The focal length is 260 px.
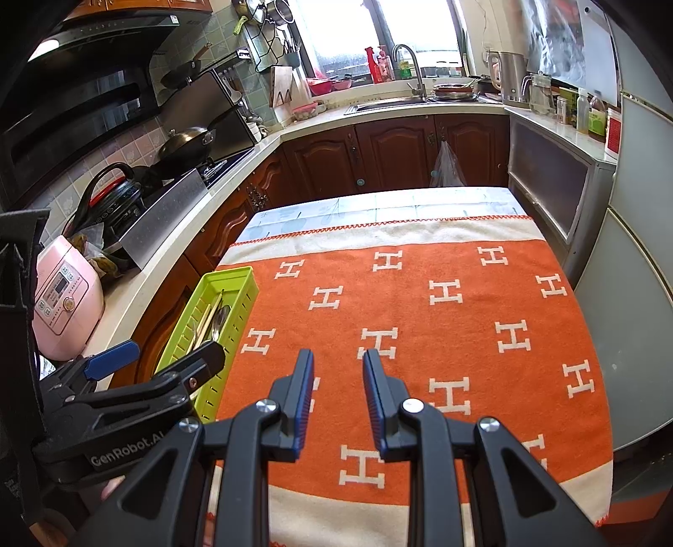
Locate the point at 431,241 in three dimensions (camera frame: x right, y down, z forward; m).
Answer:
(0.159, -0.082, 0.409)

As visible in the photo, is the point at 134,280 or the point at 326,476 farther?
the point at 134,280

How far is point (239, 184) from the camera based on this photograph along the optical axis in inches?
28.85

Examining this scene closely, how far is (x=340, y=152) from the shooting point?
107.0 centimetres

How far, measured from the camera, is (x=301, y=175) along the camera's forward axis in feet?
3.88

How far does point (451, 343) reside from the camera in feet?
0.92

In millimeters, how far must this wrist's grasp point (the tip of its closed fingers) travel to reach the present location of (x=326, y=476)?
176

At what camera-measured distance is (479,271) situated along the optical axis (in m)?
0.34

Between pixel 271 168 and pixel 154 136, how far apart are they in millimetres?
674

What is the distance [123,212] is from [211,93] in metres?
0.70

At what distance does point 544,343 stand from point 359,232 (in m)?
0.36

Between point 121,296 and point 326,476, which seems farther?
point 121,296

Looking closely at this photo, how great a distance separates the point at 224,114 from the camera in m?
0.65

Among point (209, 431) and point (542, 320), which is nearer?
point (209, 431)

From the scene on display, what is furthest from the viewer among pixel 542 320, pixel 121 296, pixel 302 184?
pixel 302 184

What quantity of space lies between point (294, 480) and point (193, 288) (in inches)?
20.18

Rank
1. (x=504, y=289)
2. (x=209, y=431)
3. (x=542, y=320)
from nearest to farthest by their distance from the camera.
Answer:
(x=209, y=431) → (x=542, y=320) → (x=504, y=289)

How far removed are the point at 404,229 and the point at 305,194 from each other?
949 mm

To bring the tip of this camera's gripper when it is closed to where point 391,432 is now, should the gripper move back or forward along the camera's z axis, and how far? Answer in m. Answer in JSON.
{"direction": "back", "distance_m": 0.057}

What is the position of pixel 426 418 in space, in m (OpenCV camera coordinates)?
(0.029, 0.041, 0.072)

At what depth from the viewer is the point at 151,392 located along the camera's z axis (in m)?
0.08

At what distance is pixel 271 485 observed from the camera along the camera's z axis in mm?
213

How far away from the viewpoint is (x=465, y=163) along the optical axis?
100.6cm

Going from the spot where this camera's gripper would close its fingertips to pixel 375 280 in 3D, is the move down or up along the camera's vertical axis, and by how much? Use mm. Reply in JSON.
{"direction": "up", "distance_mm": 51}

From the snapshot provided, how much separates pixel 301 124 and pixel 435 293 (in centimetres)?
118.0

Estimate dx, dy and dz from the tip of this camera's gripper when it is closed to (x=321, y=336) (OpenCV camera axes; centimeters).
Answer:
(-2.3, 2.5, 21.0)

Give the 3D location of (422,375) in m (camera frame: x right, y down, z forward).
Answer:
(0.095, 0.096, 0.266)
